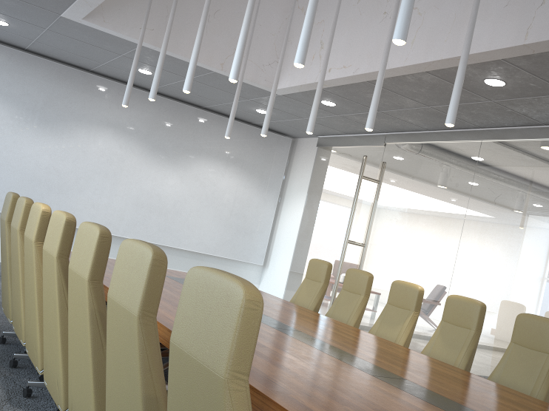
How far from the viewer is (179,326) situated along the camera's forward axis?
80.4 inches

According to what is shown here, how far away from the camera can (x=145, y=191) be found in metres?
11.2

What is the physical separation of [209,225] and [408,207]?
4005 mm

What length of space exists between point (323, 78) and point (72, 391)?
4.11 meters

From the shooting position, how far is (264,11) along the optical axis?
8775mm

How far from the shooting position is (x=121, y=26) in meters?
7.91

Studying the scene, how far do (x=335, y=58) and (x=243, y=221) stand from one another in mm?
5052

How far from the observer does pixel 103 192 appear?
10926mm

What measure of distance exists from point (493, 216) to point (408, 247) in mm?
1526

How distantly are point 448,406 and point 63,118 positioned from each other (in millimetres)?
8721

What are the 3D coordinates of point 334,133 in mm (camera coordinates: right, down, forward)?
(1032, -1232, 11190)

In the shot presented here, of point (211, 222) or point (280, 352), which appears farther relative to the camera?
point (211, 222)

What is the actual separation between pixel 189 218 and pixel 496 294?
5.83 m

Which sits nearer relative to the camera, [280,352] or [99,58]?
[280,352]

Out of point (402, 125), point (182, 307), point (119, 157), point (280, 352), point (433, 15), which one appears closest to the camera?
point (182, 307)

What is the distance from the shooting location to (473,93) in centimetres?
689

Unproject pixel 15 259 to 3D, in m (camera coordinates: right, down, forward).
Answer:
(-2.10, 0.44, 5.41)

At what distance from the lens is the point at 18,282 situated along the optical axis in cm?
530

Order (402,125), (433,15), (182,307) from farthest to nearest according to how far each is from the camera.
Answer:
1. (402,125)
2. (433,15)
3. (182,307)

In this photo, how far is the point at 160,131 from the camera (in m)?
11.3

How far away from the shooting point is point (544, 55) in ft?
17.6

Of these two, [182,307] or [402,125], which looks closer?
[182,307]

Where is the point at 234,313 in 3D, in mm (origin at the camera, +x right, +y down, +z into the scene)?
(-107, 288, 1747)
